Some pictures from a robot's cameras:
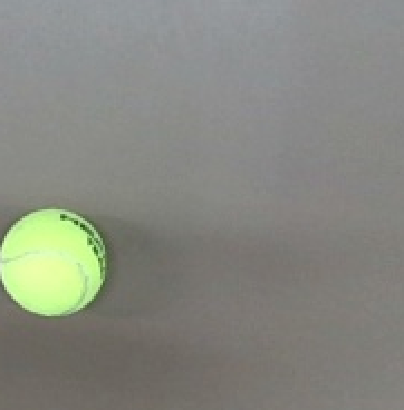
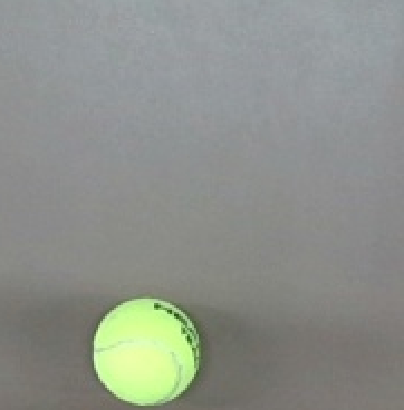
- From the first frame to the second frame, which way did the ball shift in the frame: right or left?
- Right.
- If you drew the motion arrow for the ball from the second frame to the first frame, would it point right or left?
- Left.
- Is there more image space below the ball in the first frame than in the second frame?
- Yes.
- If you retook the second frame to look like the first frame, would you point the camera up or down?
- Down.
